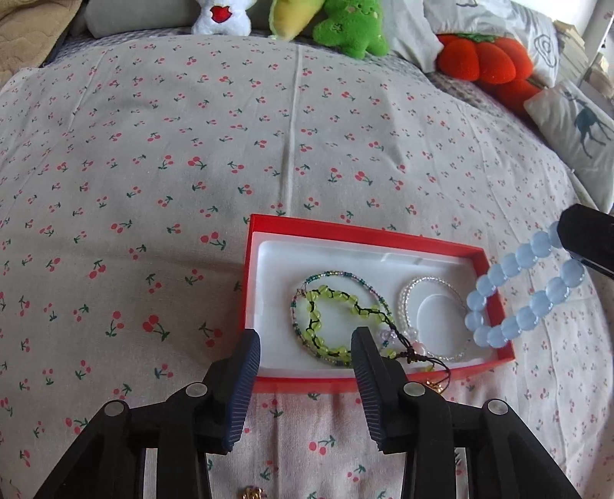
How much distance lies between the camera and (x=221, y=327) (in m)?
0.172

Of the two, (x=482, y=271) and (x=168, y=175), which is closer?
(x=482, y=271)

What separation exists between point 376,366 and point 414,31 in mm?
769

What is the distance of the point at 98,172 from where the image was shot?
0.681ft

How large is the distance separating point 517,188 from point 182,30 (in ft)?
2.407

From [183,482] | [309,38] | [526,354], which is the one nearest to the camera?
[183,482]

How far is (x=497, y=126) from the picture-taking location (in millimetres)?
420

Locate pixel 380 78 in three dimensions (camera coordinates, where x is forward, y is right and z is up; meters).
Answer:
(0.351, 0.110, 0.269)

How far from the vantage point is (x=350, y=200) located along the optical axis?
0.252 metres

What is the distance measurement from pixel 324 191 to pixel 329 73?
0.707 feet

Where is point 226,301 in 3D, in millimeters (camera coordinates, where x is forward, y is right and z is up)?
(181, -53, -29)

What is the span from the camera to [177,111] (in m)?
0.270

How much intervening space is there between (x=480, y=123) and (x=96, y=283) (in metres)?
0.594

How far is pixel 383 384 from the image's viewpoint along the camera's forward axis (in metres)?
0.079

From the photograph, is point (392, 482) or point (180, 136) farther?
point (180, 136)

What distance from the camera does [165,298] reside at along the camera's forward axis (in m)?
0.169

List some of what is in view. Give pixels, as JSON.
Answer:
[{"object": "clear bead bracelet", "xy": [430, 284]}, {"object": "pale blue bead bracelet", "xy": [526, 292]}, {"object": "green bead bracelet", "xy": [330, 319]}]

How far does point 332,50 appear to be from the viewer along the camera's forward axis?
0.466 m
